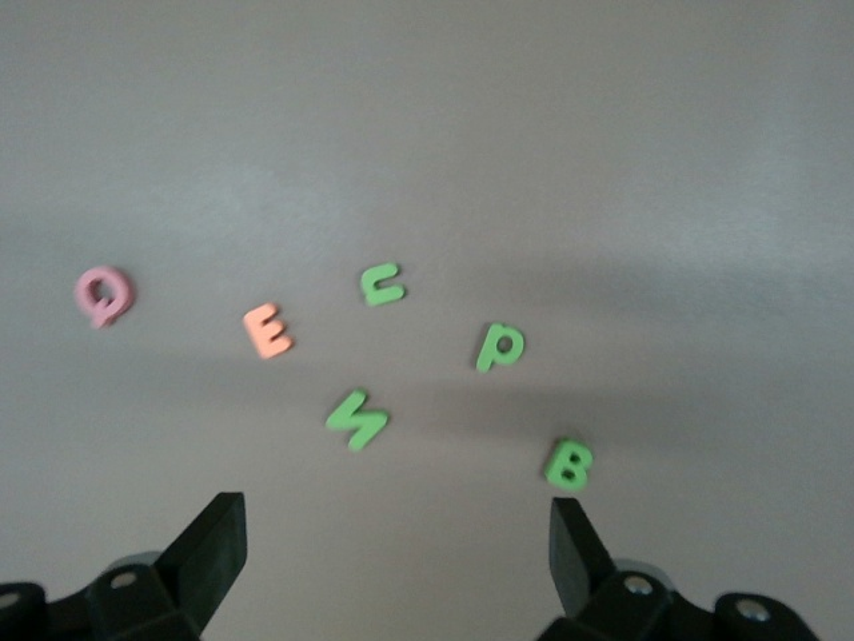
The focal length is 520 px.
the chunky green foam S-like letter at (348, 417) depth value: 34.2 centimetres
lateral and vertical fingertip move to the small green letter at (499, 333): 5.4 centimetres to the right, 4.3 centimetres up
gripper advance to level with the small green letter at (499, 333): 17.1 centimetres
